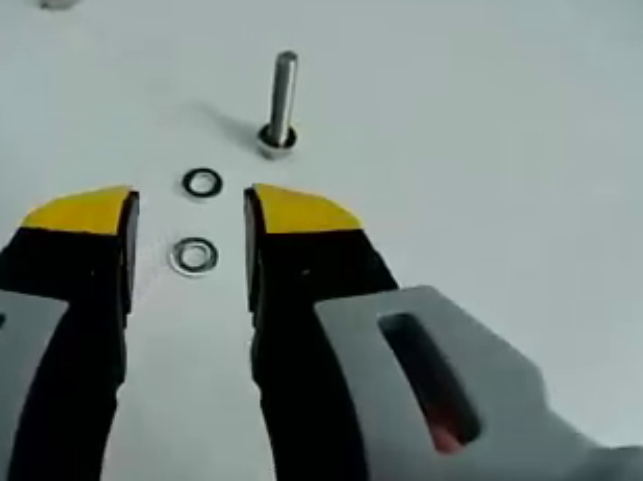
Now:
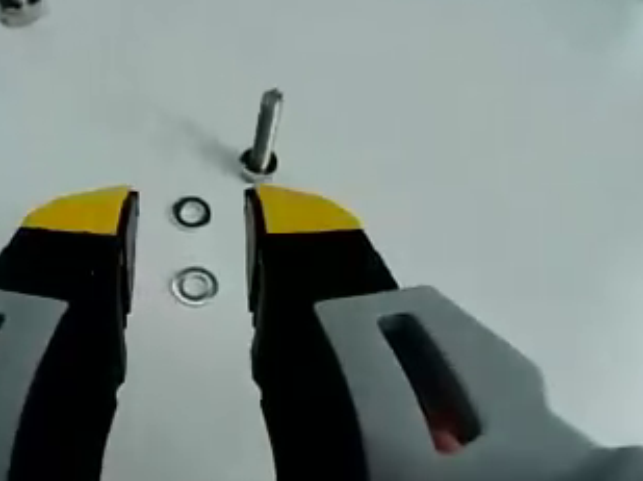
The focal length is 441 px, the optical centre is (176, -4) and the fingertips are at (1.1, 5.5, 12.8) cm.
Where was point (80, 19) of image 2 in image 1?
[116, 8]
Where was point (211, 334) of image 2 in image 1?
[205, 309]
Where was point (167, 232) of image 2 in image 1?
[174, 202]
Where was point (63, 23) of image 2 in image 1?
[99, 11]
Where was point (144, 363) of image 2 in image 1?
[147, 356]
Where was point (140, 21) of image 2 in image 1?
[174, 10]
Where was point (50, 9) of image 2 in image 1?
out of view
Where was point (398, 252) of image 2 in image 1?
[402, 250]
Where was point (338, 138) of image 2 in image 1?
[359, 121]
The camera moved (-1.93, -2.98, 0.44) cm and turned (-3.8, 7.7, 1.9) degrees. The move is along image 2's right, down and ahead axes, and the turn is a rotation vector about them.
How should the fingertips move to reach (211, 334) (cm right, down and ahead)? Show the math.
Match in image 1: (205, 309)
Lens distortion: too large to triangulate
Depth: about 14.5 cm
Right of the camera: about 1.4 cm
Down from the camera: about 14.3 cm
Offset = (right, down, depth) - fingertips = (1.4, 14.3, 14.5) - (1.1, 5.5, 12.8) = (0.3, 8.8, 1.7) cm
Between the fingers? no
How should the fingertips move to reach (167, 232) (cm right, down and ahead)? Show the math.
Match in image 1: (174, 202)
Lens distortion: too large to triangulate
Depth: about 18.9 cm
Right of the camera: about -0.5 cm
Down from the camera: about 11.3 cm
Offset = (right, down, depth) - fingertips = (-0.5, 11.3, 18.9) - (1.1, 5.5, 12.8) = (-1.6, 5.8, 6.1) cm
Between the fingers? no
